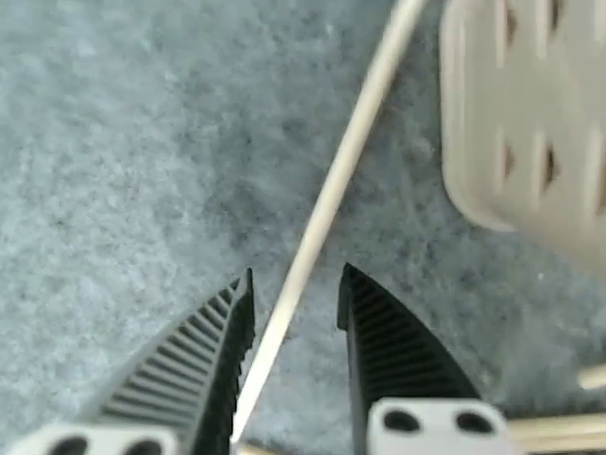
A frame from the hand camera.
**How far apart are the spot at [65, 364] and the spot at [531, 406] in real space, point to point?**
approximately 14.7 cm

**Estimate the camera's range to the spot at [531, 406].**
approximately 13.6 cm

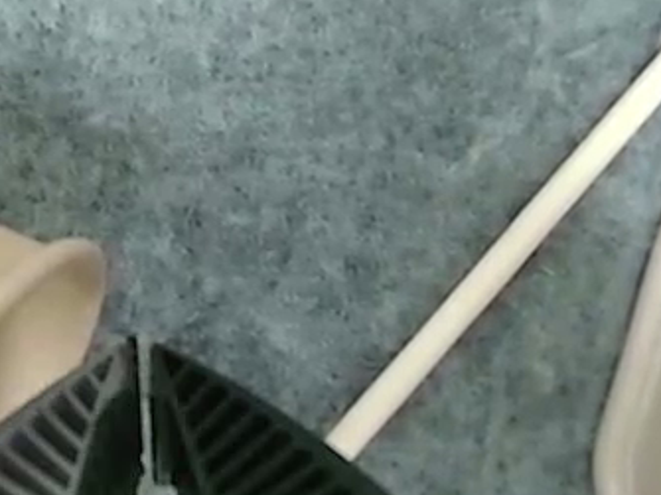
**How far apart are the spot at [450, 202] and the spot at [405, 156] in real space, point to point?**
approximately 1.1 cm

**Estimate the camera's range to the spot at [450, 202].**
approximately 15.8 cm

